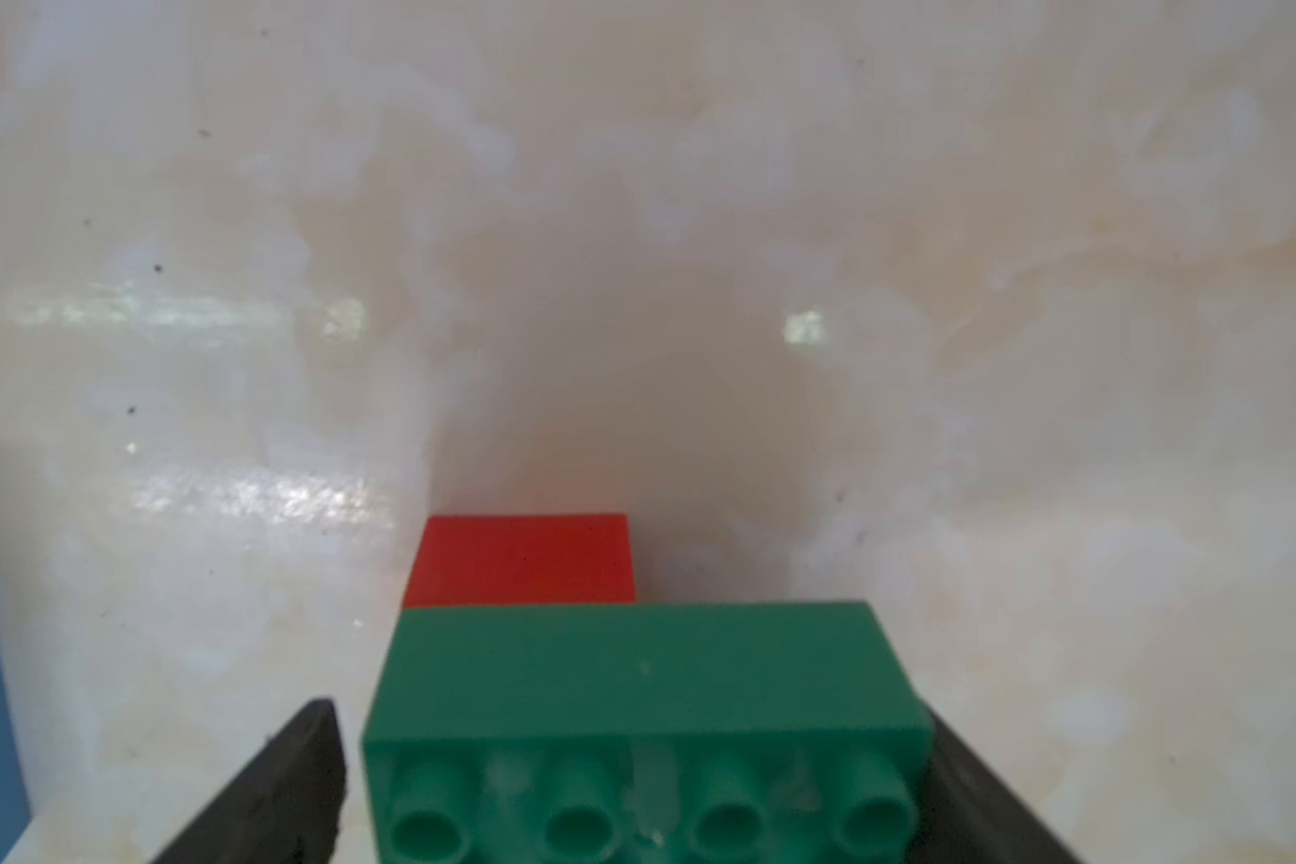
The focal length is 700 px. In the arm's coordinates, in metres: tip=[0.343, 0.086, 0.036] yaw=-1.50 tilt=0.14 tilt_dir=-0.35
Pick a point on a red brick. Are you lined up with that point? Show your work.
Red brick: at (521, 558)
Spot straight below the gripper: (617, 754)
Gap right in the image ≈ -0.014 m
Gap up in the image ≈ 0.019 m
Image right, in the arm's axes = (cos(yaw), sin(yaw)) = (cos(-1.50), sin(-1.50)) = (0.071, -0.997)
Image up, in the arm's axes = (-sin(yaw), cos(yaw)) = (0.997, 0.071)
Move = gap right · image right + gap up · image up = -0.014 · (0.071, -0.997) + 0.019 · (0.997, 0.071) = (0.018, 0.015) m
Goal = tip + move = (0.343, 0.086) + (0.018, 0.015) = (0.361, 0.101) m
Length of the move = √(0.018² + 0.015²) = 0.023 m
Lined up (within 0.02 m)? 0.023 ≥ 0.02, so no
